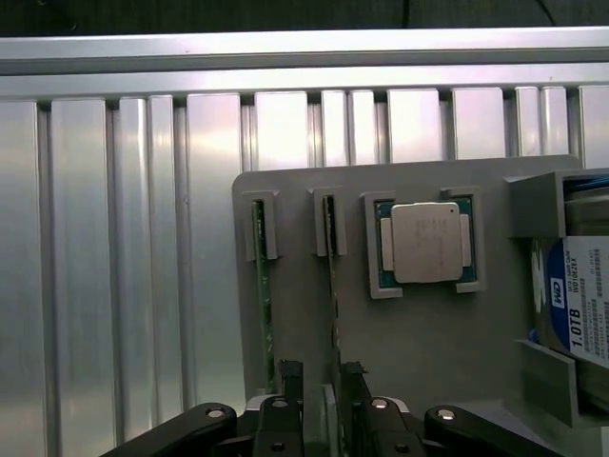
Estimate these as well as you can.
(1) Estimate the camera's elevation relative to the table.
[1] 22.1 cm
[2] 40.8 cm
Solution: 1
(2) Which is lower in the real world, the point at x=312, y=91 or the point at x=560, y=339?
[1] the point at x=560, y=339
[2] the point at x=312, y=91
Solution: 2
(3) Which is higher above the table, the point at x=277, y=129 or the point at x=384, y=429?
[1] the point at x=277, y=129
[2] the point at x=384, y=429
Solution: 2
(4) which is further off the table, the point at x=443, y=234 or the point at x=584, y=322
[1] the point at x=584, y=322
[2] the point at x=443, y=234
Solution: 1
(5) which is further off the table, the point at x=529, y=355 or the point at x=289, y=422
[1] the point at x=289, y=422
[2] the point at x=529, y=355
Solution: 1
